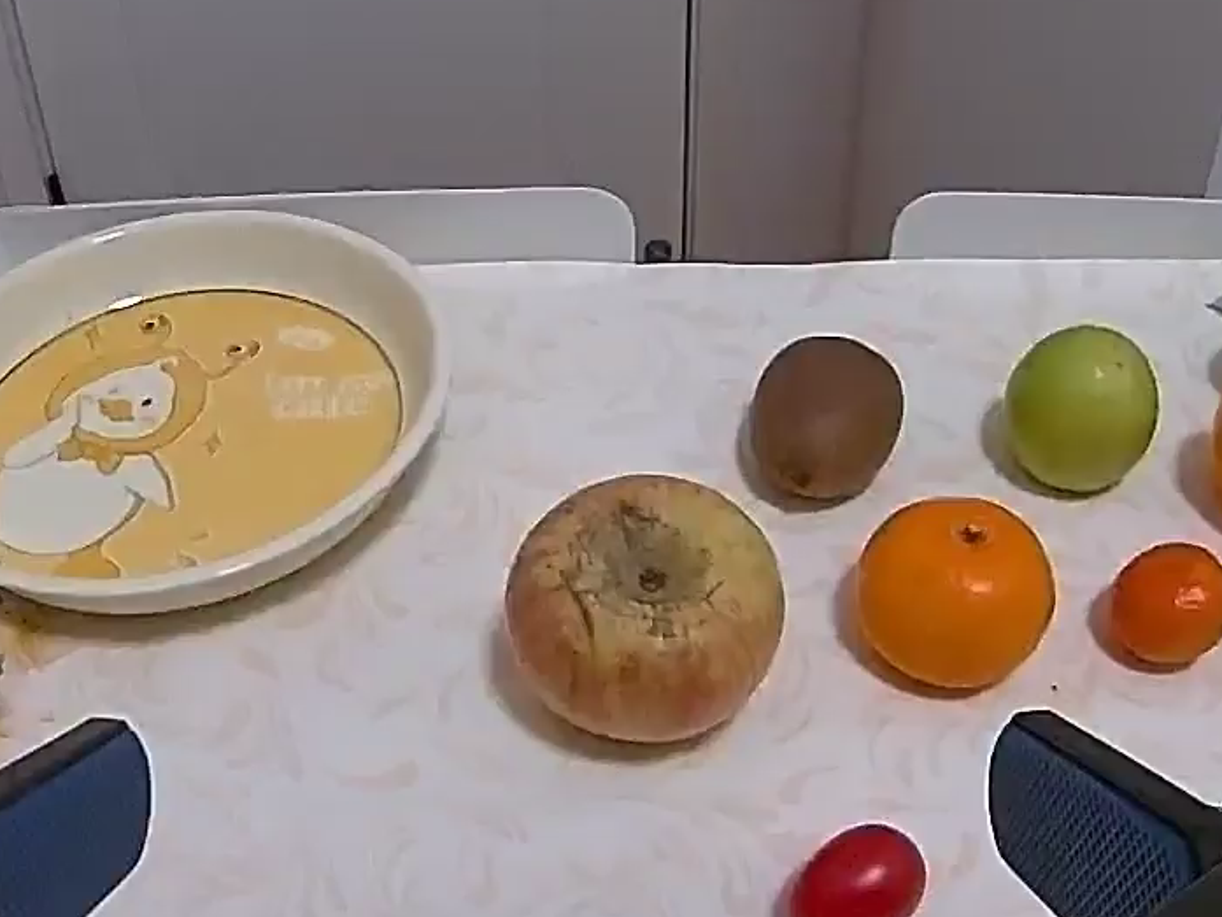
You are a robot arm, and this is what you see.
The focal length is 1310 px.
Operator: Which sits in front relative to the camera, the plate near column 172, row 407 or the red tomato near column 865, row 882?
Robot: red tomato
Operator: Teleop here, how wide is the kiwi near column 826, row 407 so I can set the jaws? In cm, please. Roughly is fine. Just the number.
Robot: 5
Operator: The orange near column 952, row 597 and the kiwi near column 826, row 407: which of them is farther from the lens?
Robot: kiwi
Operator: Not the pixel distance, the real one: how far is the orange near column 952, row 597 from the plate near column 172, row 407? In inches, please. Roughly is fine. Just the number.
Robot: 11
